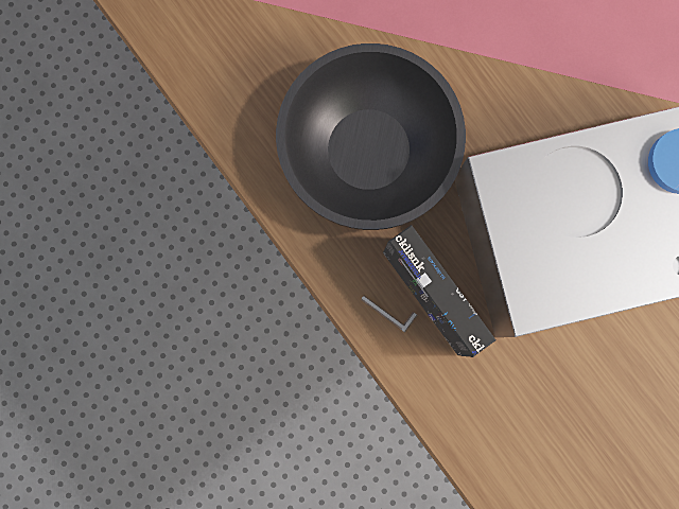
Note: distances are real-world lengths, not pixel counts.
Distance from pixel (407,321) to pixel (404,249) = 3 in
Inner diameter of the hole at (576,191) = 2 in
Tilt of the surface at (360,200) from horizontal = 36°
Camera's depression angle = 84°
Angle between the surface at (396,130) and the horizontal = 0°
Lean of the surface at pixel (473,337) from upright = 90°
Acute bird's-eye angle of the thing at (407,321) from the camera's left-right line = 36°
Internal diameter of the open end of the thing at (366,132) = 4 in
